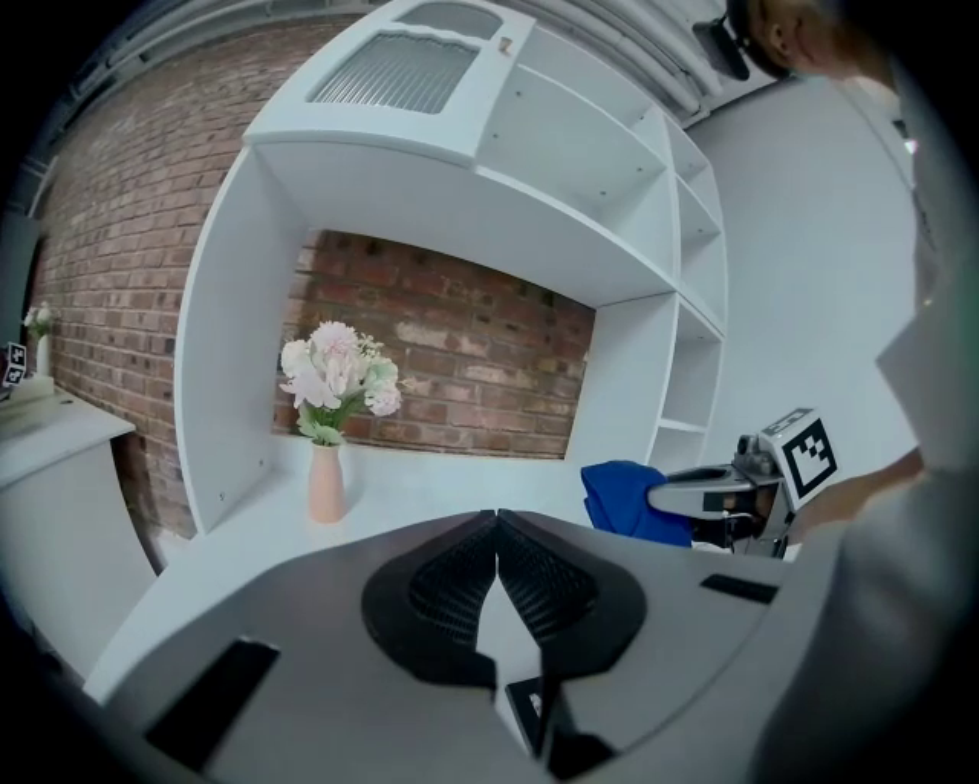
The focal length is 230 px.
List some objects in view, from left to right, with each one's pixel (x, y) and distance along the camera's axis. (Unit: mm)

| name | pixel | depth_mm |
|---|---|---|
| pink vase | [326, 486] | 288 |
| pale pink flower bouquet | [340, 372] | 217 |

